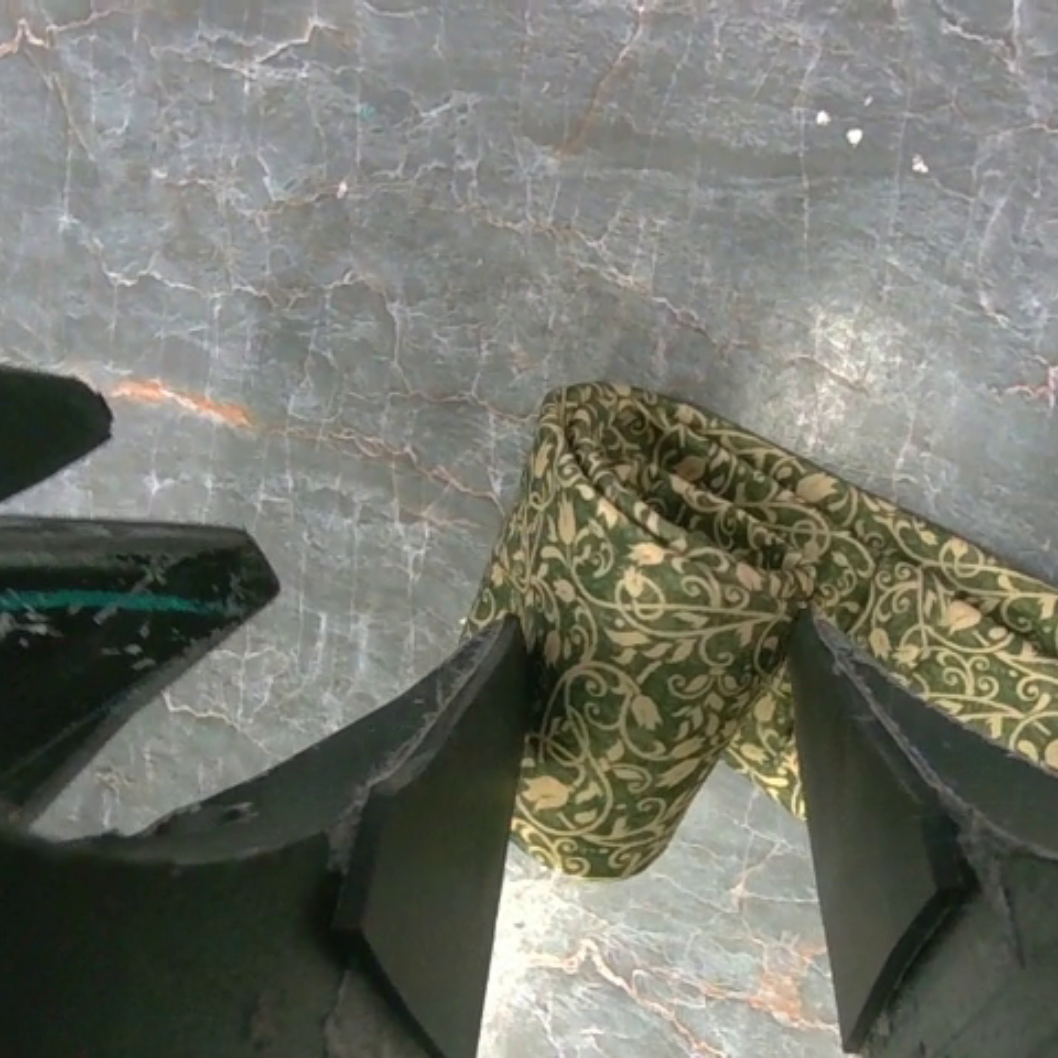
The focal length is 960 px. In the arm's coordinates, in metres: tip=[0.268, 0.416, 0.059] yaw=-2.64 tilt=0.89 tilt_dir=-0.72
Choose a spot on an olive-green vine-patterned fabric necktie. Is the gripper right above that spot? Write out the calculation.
Olive-green vine-patterned fabric necktie: at (646, 578)
Spot straight below the gripper: (657, 639)
Error right in the picture ≈ 0.004 m
Error up in the picture ≈ 0.011 m
Picture right, in the arm's axes = (cos(yaw), sin(yaw)) = (cos(-2.64), sin(-2.64)) = (-0.877, -0.481)
Picture up, in the arm's axes = (-sin(yaw), cos(yaw)) = (0.481, -0.877)
Move = error right · picture right + error up · picture up = 0.004 · (-0.877, -0.481) + 0.011 · (0.481, -0.877) = (0.002, -0.012) m
Goal = tip + move = (0.268, 0.416) + (0.002, -0.012) = (0.270, 0.404) m
Length of the move = √(0.002² + (-0.012)²) = 0.012 m
Lined up (within 0.02 m)? 0.012 < 0.02, so yes
